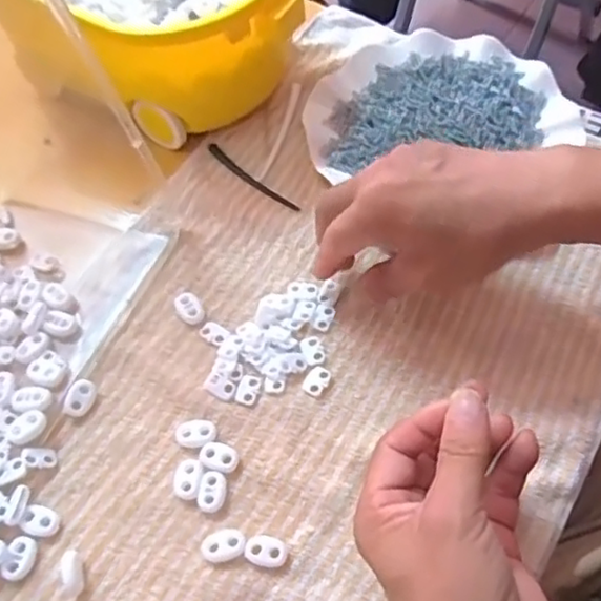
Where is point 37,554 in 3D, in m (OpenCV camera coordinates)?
(-0.140, 0.136, 0.368)

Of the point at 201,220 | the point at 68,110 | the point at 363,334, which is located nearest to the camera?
the point at 363,334

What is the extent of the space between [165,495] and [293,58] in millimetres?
361

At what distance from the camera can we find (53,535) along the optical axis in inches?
14.71

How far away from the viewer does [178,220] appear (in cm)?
47.3

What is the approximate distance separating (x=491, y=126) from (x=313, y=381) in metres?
0.23

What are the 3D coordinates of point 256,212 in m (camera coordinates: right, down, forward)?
(-0.029, -0.059, 0.478)

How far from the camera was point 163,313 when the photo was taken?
440 mm

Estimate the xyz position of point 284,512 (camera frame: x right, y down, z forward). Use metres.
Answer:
(-0.008, 0.116, 0.368)

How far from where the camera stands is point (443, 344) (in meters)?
0.42

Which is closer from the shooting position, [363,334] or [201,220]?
[363,334]

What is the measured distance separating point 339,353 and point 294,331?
3.1cm

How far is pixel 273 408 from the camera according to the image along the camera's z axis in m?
0.40

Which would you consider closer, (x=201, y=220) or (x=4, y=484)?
(x=4, y=484)

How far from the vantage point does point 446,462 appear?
29.1 cm

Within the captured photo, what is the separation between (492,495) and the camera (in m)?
0.33

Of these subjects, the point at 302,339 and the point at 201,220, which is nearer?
the point at 302,339

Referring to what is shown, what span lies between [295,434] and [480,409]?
0.12m

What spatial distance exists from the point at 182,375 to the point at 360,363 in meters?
0.11

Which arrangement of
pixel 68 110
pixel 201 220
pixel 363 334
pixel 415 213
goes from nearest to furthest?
1. pixel 415 213
2. pixel 363 334
3. pixel 201 220
4. pixel 68 110

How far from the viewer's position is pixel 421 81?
514 mm

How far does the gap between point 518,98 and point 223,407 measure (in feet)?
1.02

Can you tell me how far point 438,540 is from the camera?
0.27 m
